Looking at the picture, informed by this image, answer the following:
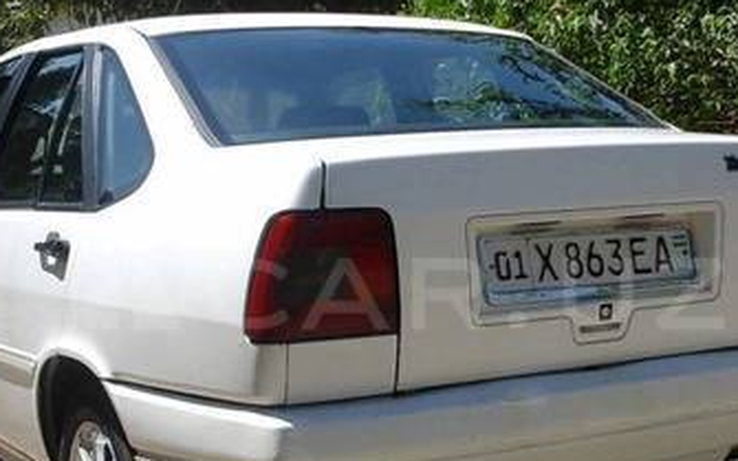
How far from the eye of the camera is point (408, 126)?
11.9ft

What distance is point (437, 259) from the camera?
10.2 feet

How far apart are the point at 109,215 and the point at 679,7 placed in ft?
9.65

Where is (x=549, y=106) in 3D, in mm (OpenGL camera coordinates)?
(527, 359, -3993)

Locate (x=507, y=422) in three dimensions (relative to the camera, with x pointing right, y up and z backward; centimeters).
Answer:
(32, -44, -310)

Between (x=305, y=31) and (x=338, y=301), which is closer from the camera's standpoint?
(x=338, y=301)

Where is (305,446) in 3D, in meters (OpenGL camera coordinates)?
(-0.14, -0.46, -2.92)

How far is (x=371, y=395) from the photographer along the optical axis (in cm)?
303

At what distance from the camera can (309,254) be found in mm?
3016

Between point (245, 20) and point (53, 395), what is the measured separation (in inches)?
49.2

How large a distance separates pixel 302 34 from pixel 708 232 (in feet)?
4.51

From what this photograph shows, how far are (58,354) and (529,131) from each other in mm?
1407

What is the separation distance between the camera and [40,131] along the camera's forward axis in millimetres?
4357

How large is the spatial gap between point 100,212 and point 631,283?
1417 mm

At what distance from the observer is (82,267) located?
3.64 metres

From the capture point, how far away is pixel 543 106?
398cm

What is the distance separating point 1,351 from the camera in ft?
13.6

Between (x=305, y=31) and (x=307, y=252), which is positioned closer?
(x=307, y=252)

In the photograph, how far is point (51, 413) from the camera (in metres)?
3.92

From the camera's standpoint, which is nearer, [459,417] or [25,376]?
[459,417]

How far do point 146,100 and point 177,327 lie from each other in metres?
0.79
